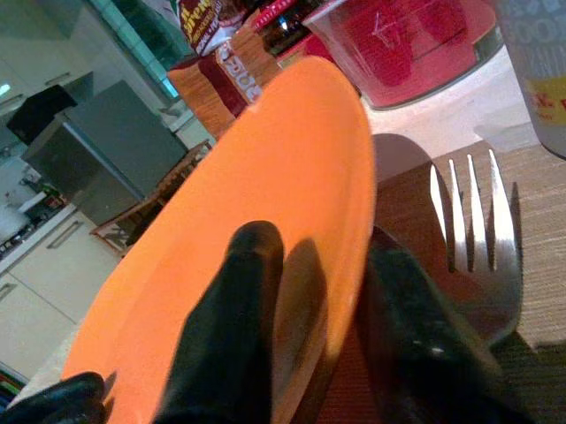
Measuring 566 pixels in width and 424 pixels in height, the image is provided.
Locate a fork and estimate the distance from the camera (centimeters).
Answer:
(478, 230), 12.2 centimeters

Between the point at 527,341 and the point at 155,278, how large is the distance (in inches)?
8.77

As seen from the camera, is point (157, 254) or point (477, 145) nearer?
point (477, 145)

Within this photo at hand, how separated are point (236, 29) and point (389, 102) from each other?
0.21m

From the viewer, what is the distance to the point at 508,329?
0.09 meters

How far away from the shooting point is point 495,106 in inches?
7.15

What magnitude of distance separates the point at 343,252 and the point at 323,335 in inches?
0.76

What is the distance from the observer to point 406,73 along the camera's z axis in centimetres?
23.2

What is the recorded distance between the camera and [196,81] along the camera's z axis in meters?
0.42

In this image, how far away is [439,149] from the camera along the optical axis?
17.9cm

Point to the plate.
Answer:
[291,159]

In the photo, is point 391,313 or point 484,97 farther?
point 484,97

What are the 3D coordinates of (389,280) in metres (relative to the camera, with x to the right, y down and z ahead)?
(0.021, 0.014, 0.069)

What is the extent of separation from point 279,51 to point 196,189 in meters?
0.15

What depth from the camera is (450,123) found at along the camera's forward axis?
195 millimetres

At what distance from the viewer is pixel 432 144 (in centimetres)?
18.8

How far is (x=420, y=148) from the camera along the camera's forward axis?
19.2cm

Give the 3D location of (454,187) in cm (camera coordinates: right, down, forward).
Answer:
(7.1, -0.9, 14.7)
